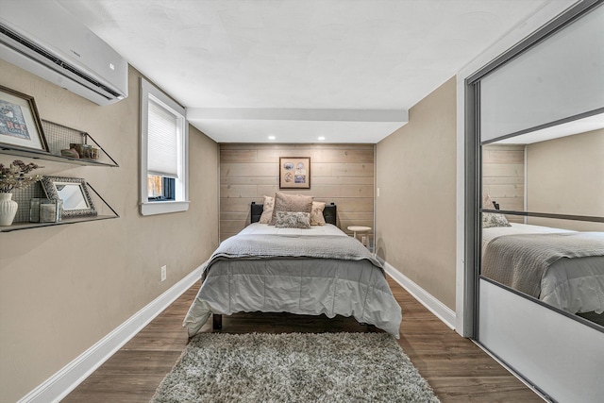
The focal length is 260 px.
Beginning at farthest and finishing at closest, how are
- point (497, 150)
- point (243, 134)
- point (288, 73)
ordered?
point (243, 134)
point (288, 73)
point (497, 150)

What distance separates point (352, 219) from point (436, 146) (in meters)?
2.22

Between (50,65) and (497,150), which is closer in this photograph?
(50,65)

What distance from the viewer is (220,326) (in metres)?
2.24

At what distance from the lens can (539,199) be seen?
1569 mm

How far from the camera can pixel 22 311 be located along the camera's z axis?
4.36 ft

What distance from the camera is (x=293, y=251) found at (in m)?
2.22

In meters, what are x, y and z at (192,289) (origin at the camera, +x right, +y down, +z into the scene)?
(-1.36, 1.08, 3.20)

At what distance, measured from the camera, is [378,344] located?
79.2 inches

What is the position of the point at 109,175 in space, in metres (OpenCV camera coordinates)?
(-1.44, -0.20, 1.93)

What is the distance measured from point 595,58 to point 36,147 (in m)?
2.84

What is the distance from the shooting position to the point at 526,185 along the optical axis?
166 cm

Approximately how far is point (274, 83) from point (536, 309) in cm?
260

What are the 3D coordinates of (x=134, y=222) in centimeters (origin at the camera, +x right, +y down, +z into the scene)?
(-142, 18, 221)

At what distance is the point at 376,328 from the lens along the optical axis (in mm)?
2260

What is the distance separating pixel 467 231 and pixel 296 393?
5.72 feet

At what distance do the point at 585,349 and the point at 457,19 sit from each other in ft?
6.29

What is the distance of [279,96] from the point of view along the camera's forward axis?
2.79 meters

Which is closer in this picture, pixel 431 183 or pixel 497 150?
pixel 497 150

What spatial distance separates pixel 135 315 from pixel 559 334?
293cm

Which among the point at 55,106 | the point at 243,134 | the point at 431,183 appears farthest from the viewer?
the point at 243,134

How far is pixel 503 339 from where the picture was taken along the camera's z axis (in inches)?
71.6

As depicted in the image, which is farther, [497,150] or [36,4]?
[497,150]
